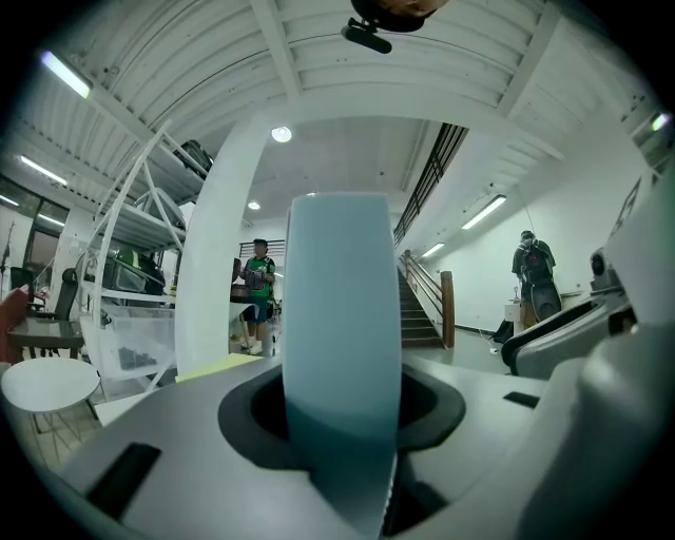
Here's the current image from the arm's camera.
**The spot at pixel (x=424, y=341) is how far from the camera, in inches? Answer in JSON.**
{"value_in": 94.9}

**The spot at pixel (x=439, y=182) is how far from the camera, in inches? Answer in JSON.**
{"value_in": 93.5}

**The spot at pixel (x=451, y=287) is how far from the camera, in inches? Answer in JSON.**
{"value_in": 92.3}

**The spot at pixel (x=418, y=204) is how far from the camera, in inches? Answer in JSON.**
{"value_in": 147.7}

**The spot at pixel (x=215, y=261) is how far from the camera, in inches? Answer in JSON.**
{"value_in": 31.6}

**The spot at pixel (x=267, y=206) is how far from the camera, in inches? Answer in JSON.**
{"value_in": 268.5}

